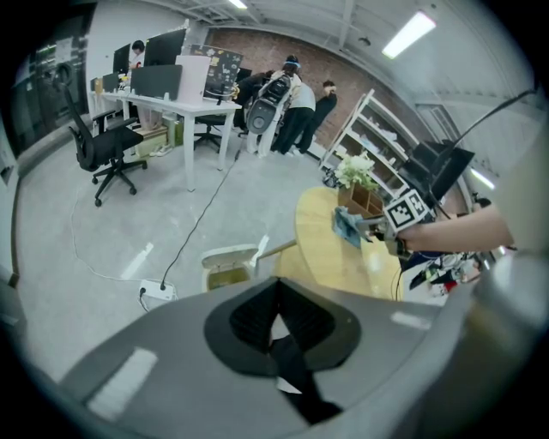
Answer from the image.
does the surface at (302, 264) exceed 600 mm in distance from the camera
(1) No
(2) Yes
2
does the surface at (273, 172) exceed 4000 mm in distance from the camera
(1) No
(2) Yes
1
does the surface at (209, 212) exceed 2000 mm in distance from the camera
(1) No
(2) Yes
1
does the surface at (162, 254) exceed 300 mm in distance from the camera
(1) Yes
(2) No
1
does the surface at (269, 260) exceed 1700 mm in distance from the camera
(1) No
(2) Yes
1
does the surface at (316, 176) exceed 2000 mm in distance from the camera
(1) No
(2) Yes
2
